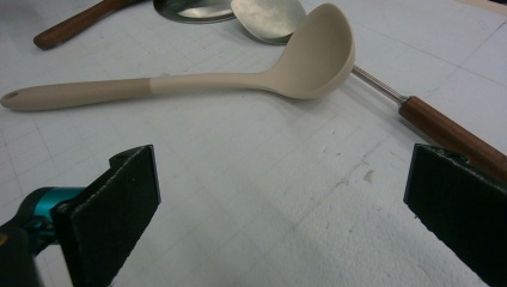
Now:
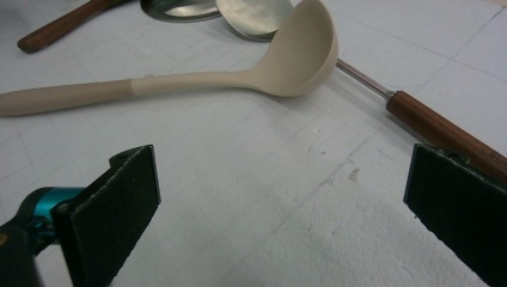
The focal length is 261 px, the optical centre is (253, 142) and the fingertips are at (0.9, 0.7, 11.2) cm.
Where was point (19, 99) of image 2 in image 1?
[38, 95]
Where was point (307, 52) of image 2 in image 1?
[325, 56]
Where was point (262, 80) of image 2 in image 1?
[278, 82]
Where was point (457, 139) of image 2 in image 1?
[469, 143]
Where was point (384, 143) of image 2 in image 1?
[397, 146]
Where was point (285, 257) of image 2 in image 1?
[305, 253]
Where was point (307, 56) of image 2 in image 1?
[324, 60]
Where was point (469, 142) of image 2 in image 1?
[480, 147]
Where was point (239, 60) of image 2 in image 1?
[254, 62]
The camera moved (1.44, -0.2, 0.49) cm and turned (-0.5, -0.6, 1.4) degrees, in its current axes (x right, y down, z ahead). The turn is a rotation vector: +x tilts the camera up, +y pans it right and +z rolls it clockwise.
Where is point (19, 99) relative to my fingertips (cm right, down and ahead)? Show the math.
Same point in image 1: (38, 95)
Lens distortion: small
Corrected for the turn = (38, 95) rotated by (0.5, 0.6, -1.4) degrees = (41, 98)
Disparity in x = 41 - 19 = 22 px
Pixels from centre = 41 - 253 = -212 px
Depth = (focal length * move right - pixels from centre * move ahead) / disparity = (261 * 1.44 - (-212) * 0.49) / 22 = (375.84 - (-103.88)) / 22 = 479.72 / 22 = 21.8 cm
Right of the camera ~ -19.8 cm
Down from the camera ~ -3.6 cm
Offset = (right, down, depth) - fingertips = (-19.8, -3.6, 21.8) - (0.9, 0.7, 11.2) = (-20.7, -4.3, 10.6) cm
Would the fingertips close on that exact spot? no
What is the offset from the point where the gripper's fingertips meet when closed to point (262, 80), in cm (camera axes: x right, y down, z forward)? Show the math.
Same point in image 1: (278, 82)
Lens distortion: small
Corrected for the turn = (278, 82) rotated by (0.5, 0.6, -1.4) degrees = (279, 79)
Disparity in x = 279 - 262 = 17 px
Pixels from centre = 279 - 253 = 26 px
Depth = (focal length * move right - pixels from centre * move ahead) / disparity = (261 * 1.44 - 26 * 0.49) / 17 = (375.84 - 12.74) / 17 = 363.1 / 17 = 21.4 cm
Right of the camera = (x - centre x) * depth / focal length = (262 - 253) * 21.4 / 261 = 0.7 cm
Down from the camera = (y - centre y) * depth / focal length = (80 - 142) * 21.4 / 261 = -5.1 cm
Offset = (right, down, depth) - fingertips = (0.7, -5.1, 21.4) - (0.9, 0.7, 11.2) = (-0.2, -5.8, 10.2) cm
Would the fingertips close on that exact spot? no
